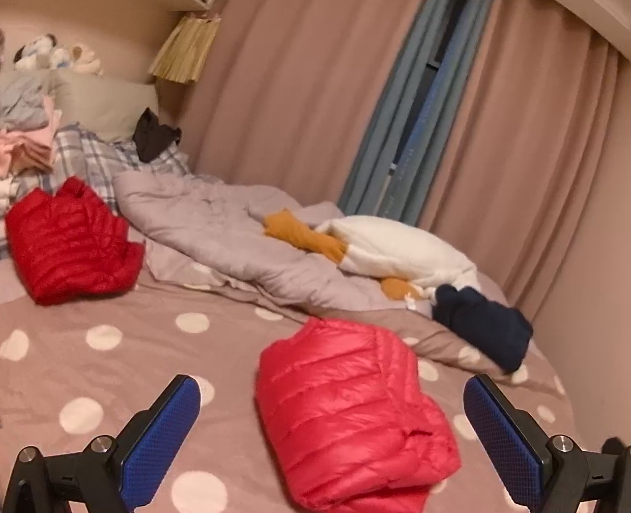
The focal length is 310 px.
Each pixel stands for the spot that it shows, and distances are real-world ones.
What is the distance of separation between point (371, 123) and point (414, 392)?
50.14 inches

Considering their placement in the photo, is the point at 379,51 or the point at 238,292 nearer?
the point at 238,292

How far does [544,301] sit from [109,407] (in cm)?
190.2

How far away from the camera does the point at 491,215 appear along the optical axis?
53.23 inches

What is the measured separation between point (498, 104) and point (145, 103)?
1.673m

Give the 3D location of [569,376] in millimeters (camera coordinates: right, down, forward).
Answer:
(1135, 506, 986)

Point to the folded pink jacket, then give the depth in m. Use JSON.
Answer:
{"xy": [351, 421], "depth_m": 0.323}

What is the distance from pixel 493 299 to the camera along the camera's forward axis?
1131mm

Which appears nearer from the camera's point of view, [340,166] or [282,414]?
[282,414]

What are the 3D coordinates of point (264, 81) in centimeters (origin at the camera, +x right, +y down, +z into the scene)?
(-26.5, -88.6, 139.7)

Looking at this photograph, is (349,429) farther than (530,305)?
No

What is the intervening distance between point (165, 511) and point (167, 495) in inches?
0.87

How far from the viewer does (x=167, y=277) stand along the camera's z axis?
26.44 inches

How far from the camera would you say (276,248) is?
896 millimetres

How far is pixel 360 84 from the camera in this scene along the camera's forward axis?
133.2 centimetres

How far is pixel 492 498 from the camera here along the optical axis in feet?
1.094

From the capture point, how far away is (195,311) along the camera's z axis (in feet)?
1.971

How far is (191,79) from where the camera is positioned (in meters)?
1.289
